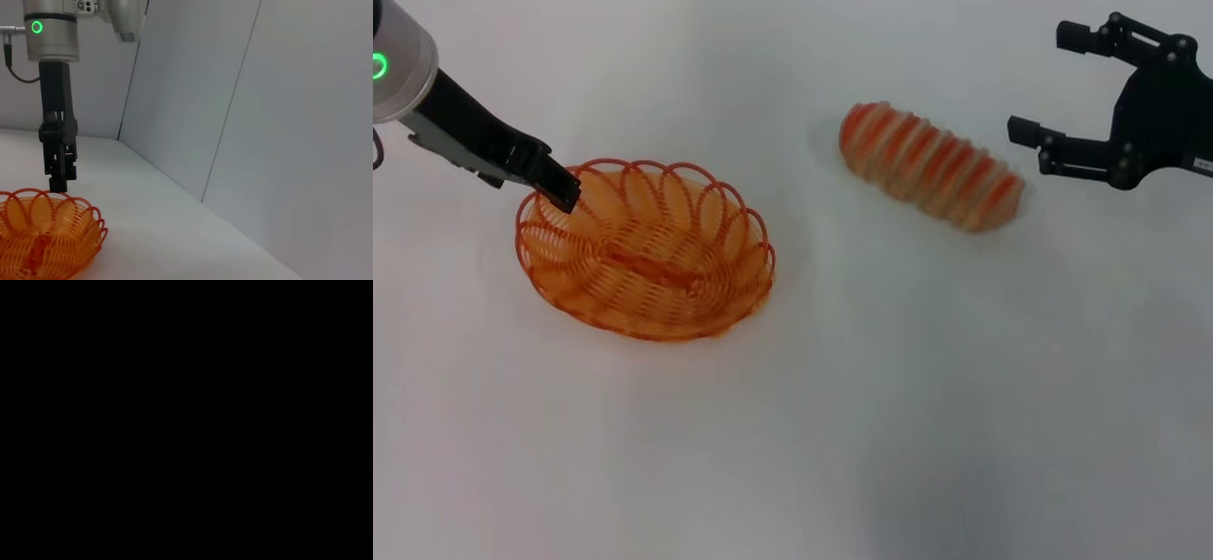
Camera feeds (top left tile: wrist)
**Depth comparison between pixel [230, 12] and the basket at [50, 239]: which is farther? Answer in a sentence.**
It's pixel [230, 12].

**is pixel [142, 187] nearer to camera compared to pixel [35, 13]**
no

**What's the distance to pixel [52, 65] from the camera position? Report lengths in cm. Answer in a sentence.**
The depth is 39.2 centimetres.

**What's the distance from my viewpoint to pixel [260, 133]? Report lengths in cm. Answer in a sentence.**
That's 56.2 centimetres.

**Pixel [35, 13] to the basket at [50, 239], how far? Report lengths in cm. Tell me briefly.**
24.3 centimetres or so.

